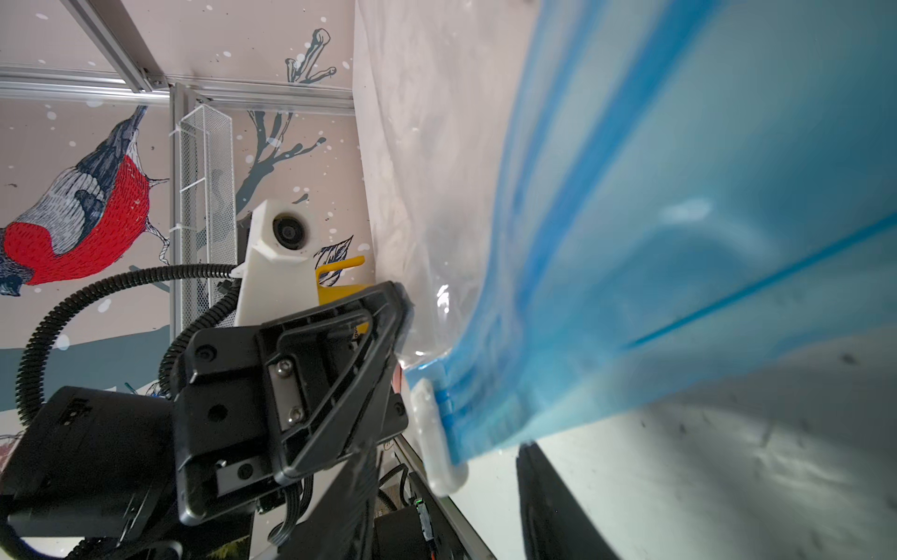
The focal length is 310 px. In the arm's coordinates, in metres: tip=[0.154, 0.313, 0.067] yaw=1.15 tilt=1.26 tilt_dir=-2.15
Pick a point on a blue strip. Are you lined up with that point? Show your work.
Blue strip: at (646, 339)
Going straight down, the gripper lands at: (602, 413)
Error right in the image ≈ 0.009 m
Error up in the image ≈ 0.033 m
Image right, in the arm's axes = (cos(yaw), sin(yaw)) = (cos(1.15), sin(1.15)) = (0.408, 0.913)
Image up, in the arm's axes = (-sin(yaw), cos(yaw)) = (-0.913, 0.408)
Move = error right × image right + error up × image up = 0.009 × (0.408, 0.913) + 0.033 × (-0.913, 0.408) = (-0.026, 0.022) m
Goal = tip + move = (0.154, 0.313) + (-0.026, 0.022) = (0.128, 0.335) m
Length of the move = √((-0.026)² + 0.022²) = 0.034 m
Lined up (within 0.02 m)? 0.034 ≥ 0.02, so no
